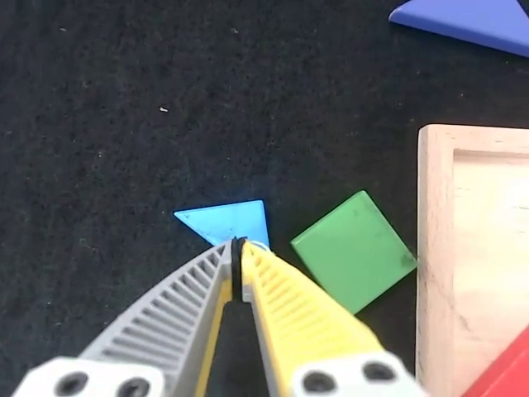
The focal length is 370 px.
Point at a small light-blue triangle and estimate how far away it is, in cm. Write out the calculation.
Pixel: (225, 222)
Opposite edges: (194, 231), (266, 222)
Size in the image = √((266 - 194)² + (231 - 222)²) = 73 px
Actual size ≈ 2.8 cm
Distance from the camera = focal length · actual size / size in the image = 370 · 2.8 / 73 = 14.2 cm
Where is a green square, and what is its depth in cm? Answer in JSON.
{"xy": [354, 250], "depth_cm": 14.1}
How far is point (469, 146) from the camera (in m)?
0.150
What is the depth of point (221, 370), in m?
0.142
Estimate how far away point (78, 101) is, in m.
0.153
